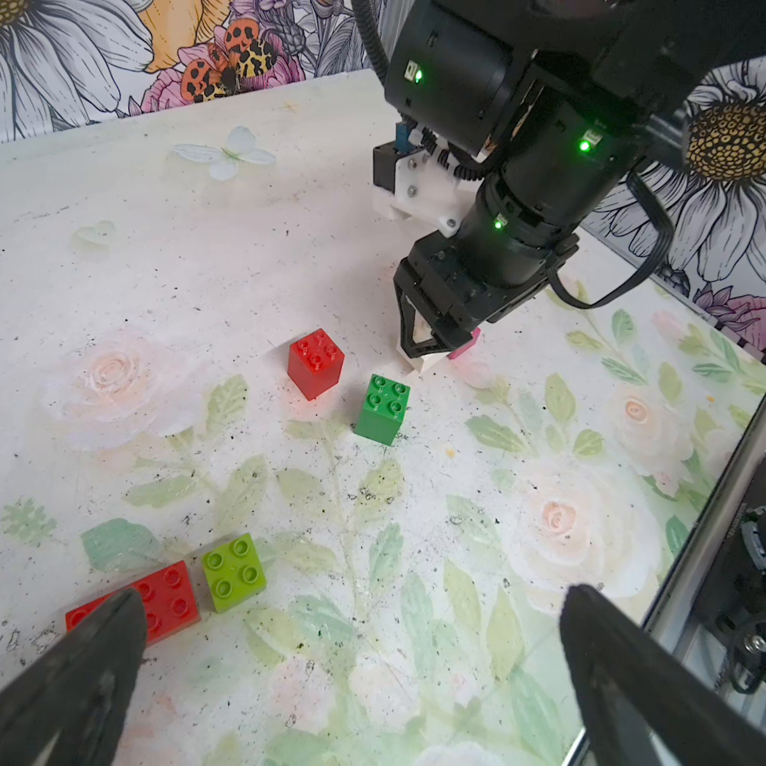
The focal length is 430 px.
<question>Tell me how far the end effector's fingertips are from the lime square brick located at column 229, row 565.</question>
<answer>approx. 18.8 centimetres</answer>
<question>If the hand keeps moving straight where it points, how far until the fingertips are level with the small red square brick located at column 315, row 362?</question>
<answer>approx. 22.9 centimetres</answer>
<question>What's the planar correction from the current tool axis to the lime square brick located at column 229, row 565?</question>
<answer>7.7 centimetres left and 12.5 centimetres down</answer>
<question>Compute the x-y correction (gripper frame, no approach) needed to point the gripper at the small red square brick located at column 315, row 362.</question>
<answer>3.3 centimetres left and 5.3 centimetres down</answer>
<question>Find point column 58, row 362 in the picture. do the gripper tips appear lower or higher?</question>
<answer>lower</answer>
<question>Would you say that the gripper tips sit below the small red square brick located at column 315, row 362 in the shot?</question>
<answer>yes</answer>
